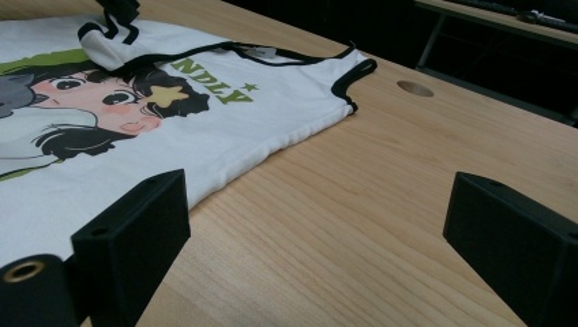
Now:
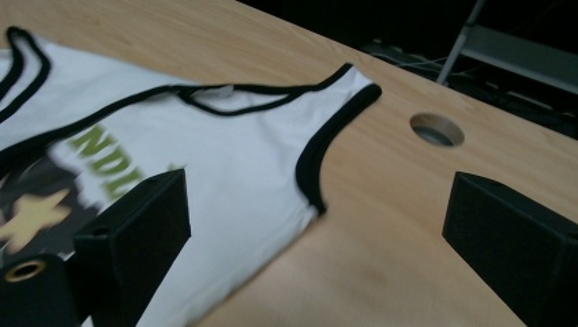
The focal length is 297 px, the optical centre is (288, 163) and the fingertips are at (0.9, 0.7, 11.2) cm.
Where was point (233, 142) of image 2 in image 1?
[284, 77]
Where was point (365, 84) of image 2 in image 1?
[365, 58]
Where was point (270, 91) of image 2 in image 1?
[300, 58]
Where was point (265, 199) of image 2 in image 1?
[317, 101]
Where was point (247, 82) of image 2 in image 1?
[284, 48]
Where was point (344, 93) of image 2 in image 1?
[352, 61]
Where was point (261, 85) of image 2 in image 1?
[294, 51]
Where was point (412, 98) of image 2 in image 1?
[396, 74]
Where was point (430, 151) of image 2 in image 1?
[413, 97]
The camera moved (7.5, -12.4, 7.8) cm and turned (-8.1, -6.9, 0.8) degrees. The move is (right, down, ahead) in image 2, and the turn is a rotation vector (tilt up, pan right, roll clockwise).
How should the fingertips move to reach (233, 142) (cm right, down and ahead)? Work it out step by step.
Same point in image 1: (284, 77)
Lens distortion: small
With the camera's turn undone = (284, 77) rotated by (8.1, 6.9, -0.8) degrees = (319, 28)
Disparity in y = 28 - 142 = -114 px
Pixels from centre = 28 - 163 = -135 px
Depth = (focal length · move down - pixels from centre · move ahead) / disparity = (297 · (-12.4) - (-135) · 7.8) / (-114) = (-3682.8 - (-1053)) / (-114) = -2629.8 / (-114) = 23.1 cm
Right of the camera = (x - centre x) · depth / focal length = (233 - 288) · 23.1 / 297 = -4.3 cm
Down from the camera = (y - centre y) · depth / focal length = (142 - 163) · 23.1 / 297 = -1.6 cm
Offset = (right, down, depth) - fingertips = (-4.3, -1.6, 23.1) - (0.9, 0.7, 11.2) = (-5.2, -2.3, 11.9) cm
Would the fingertips close on that exact spot? no
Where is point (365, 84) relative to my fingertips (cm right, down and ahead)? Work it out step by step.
Same point in image 1: (365, 58)
Lens distortion: small
With the camera's turn undone = (365, 58) rotated by (8.1, 6.9, -0.8) degrees = (409, 1)
Disparity in y = 1 - 84 = -83 px
Pixels from centre = 1 - 163 = -162 px
Depth = (focal length · move down - pixels from centre · move ahead) / disparity = (297 · (-12.4) - (-162) · 7.8) / (-83) = (-3682.8 - (-1263.6)) / (-83) = -2419.2 / (-83) = 29.1 cm
Right of the camera = (x - centre x) · depth / focal length = (365 - 288) · 29.1 / 297 = 7.5 cm
Down from the camera = (y - centre y) · depth / focal length = (84 - 163) · 29.1 / 297 = -7.7 cm
Offset = (right, down, depth) - fingertips = (7.5, -7.7, 29.1) - (0.9, 0.7, 11.2) = (6.6, -8.4, 17.9) cm
Would the fingertips close on that exact spot? no
